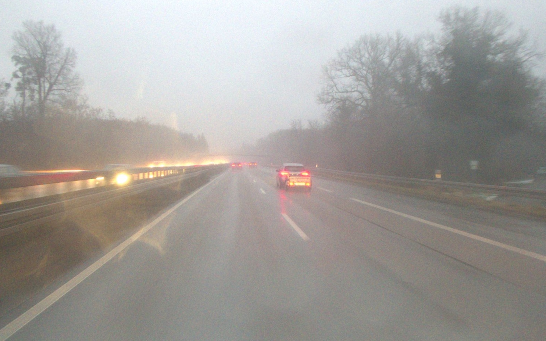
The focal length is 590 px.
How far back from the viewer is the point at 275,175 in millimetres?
32005

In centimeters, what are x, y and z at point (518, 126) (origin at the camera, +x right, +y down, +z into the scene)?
(2935, -501, 7205)

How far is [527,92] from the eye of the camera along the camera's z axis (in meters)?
72.6

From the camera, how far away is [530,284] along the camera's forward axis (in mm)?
8006

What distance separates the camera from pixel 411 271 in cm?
873

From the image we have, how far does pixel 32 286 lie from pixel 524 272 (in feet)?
22.4

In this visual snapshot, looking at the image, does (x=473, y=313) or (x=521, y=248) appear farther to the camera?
(x=521, y=248)

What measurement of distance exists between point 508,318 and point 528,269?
10.6 feet

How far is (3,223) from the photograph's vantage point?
335 inches

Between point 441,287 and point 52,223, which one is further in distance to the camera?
point 52,223

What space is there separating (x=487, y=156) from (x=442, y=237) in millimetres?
66013

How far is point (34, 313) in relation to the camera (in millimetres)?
5904

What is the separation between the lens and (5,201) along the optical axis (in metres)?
9.13

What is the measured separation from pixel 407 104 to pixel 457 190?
30995 millimetres

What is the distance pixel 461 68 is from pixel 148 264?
56.3 m

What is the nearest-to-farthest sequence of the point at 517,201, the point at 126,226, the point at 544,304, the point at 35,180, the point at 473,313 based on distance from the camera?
the point at 473,313, the point at 544,304, the point at 35,180, the point at 126,226, the point at 517,201

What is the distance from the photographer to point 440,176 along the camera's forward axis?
31.0m

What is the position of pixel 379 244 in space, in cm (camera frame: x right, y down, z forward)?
(206, 136, 1160)

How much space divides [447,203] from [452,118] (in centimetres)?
3241

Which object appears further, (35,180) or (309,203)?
(309,203)

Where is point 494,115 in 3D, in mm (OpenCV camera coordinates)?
(22483, -5297, 61060)

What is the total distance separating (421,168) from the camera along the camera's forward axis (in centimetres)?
3133

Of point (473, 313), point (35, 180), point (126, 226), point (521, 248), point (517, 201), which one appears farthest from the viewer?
point (517, 201)
